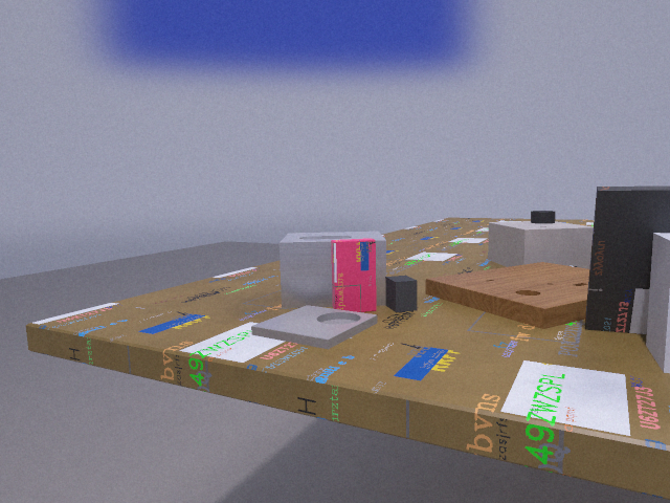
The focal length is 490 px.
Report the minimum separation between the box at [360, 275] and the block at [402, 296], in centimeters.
1.7 centimeters

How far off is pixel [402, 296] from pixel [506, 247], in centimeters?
32.6 centimeters

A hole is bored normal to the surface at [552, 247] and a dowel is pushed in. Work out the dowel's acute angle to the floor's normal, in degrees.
90 deg

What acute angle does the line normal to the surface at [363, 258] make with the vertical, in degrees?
90 deg

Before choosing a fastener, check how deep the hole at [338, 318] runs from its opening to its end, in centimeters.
0.7 centimeters

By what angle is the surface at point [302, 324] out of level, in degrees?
0 deg

